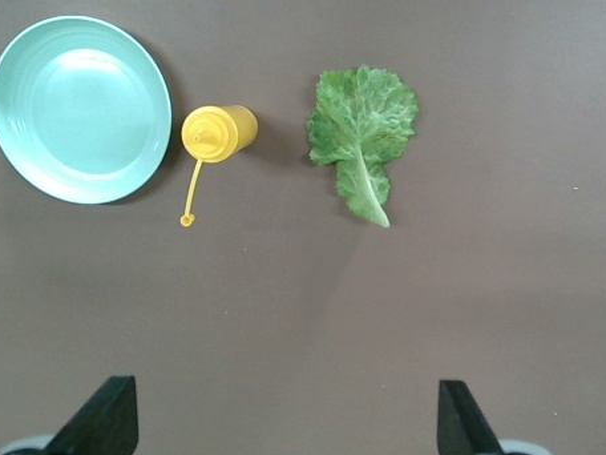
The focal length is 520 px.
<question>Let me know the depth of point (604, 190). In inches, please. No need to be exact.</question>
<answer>22</answer>
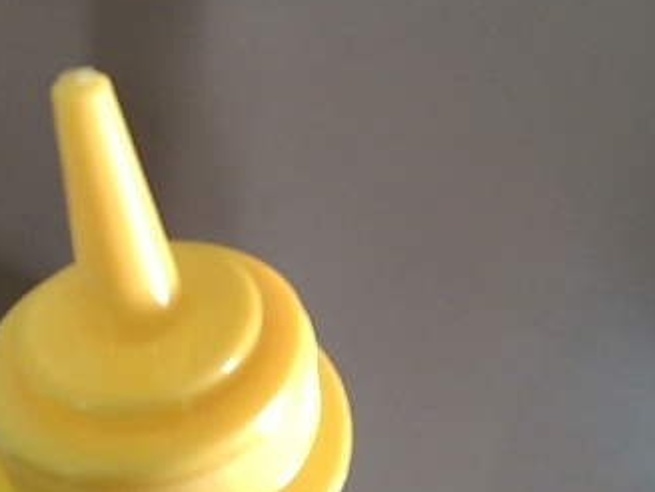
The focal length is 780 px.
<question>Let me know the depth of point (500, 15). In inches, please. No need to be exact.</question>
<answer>9</answer>
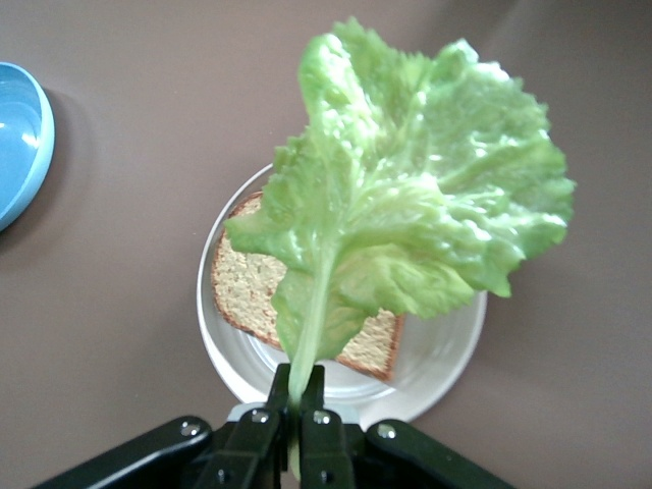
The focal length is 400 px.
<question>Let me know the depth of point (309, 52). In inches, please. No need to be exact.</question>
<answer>5</answer>
